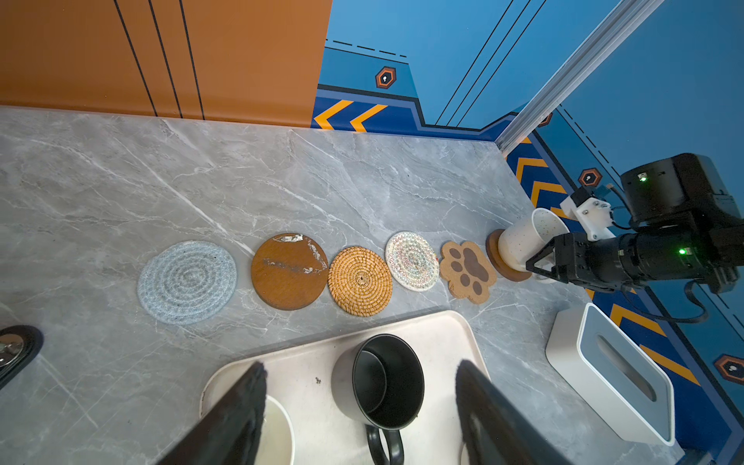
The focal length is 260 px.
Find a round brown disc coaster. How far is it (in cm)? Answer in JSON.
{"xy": [290, 262], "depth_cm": 38.4}
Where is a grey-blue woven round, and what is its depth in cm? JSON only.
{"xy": [187, 281], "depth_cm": 33.4}
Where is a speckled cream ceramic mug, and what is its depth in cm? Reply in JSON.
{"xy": [528, 235], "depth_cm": 46.3}
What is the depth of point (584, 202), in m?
0.40
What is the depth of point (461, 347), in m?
0.41
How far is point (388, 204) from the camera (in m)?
0.52
